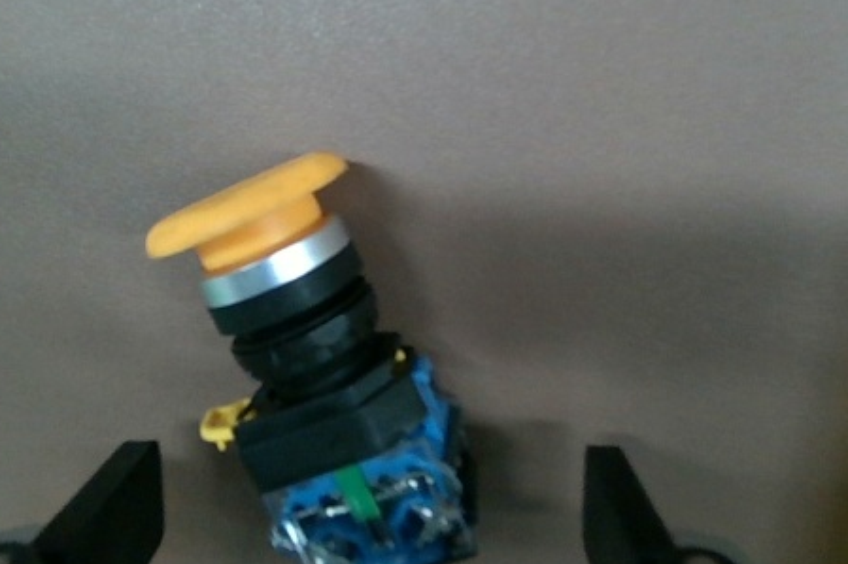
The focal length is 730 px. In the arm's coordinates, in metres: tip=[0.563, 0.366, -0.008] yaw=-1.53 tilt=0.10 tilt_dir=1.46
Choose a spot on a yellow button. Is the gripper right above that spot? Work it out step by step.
Yellow button: pixel (318, 385)
Going straight down, the gripper lands at: (381, 464)
Gap right in the image ≈ -0.005 m
Gap up in the image ≈ 0.031 m
Image right, in the arm's axes = (cos(yaw), sin(yaw)) = (cos(-1.53), sin(-1.53)) = (0.041, -0.999)
Image up, in the arm's axes = (-sin(yaw), cos(yaw)) = (0.999, 0.041)
Move = gap right × image right + gap up × image up = -0.005 × (0.041, -0.999) + 0.031 × (0.999, 0.041) = (0.031, 0.006) m
New position = tip + move = (0.563, 0.366) + (0.031, 0.006) = (0.594, 0.372) m
Length of the move = √(0.031² + 0.006²) = 0.032 m
Lined up (within 0.02 m)? 0.032 ≥ 0.02, so no
